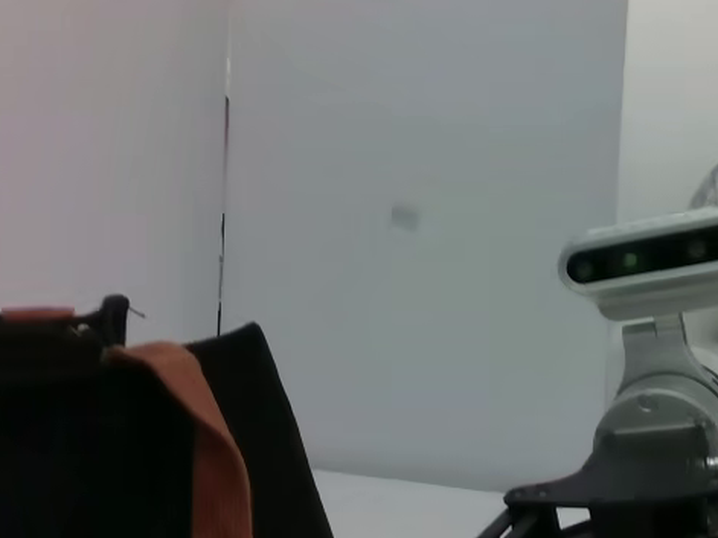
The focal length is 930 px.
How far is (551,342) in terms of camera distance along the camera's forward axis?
843 millimetres

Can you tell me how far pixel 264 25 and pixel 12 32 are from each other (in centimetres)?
30.3

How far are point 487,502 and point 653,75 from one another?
1.699 m

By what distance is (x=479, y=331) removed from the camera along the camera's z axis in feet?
2.827

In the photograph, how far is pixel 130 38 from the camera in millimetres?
777

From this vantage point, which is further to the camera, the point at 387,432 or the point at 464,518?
the point at 387,432

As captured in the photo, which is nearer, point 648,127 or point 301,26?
point 301,26

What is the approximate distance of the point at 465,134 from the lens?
854mm

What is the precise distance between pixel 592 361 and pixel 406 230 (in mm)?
210

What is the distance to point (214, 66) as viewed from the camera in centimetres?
90.1

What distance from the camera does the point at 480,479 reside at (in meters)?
0.865

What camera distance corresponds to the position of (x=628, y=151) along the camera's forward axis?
2.289 metres

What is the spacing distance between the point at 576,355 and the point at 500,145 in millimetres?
204

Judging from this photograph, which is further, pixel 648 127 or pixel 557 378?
pixel 648 127

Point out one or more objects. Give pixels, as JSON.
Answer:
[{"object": "bag", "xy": [57, 515]}]

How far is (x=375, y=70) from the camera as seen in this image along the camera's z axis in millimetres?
875

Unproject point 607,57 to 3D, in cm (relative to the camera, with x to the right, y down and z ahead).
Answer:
(21.7, -18.6, 81.6)

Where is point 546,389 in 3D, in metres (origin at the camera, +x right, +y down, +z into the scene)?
(0.172, 0.111, 0.846)
